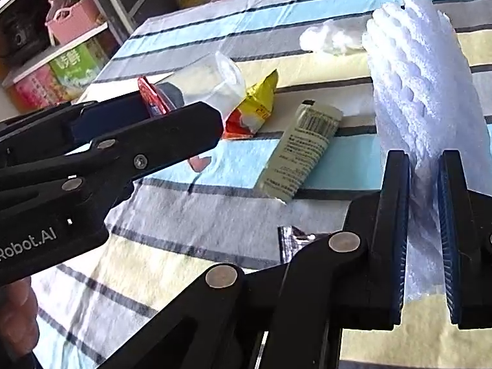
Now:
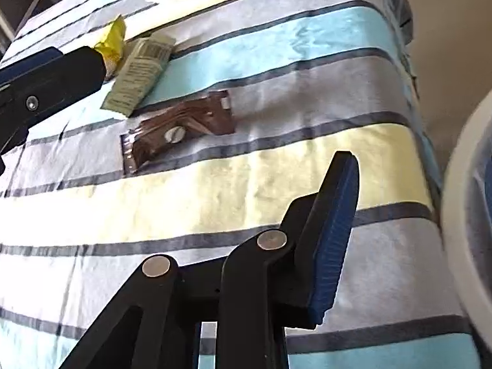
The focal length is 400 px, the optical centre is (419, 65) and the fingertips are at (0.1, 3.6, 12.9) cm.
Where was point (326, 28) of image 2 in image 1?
out of view
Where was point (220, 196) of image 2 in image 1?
[409, 329]
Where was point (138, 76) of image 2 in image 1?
[300, 154]
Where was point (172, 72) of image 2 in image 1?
[340, 154]
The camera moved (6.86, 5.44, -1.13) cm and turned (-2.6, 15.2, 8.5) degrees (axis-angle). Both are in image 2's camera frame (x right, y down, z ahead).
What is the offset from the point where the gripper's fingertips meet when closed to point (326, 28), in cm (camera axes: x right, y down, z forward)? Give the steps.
In image 1: out of view, so can't triangulate
Depth by eye ≈ 25.3 cm
Right of the camera = (x - centre x) * depth / focal length = (326 - 419) * 25.3 / 400 = -5.9 cm
Down from the camera = (y - centre y) * depth / focal length = (28 - 65) * 25.3 / 400 = -2.3 cm
Offset = (right, down, depth) - fingertips = (-5.9, -2.3, 25.3) - (0.1, 3.6, 12.9) = (-6.0, -5.9, 12.4) cm
Between the fingers? no
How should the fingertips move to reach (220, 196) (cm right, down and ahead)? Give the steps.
In image 1: (409, 329)
Lens distortion: too large to triangulate
Depth by eye ≈ 17.0 cm
Right of the camera ≈ -9.7 cm
Down from the camera ≈ 6.4 cm
Offset = (right, down, depth) - fingertips = (-9.7, 6.4, 17.0) - (0.1, 3.6, 12.9) = (-9.8, 2.8, 4.1) cm
Between the fingers? no
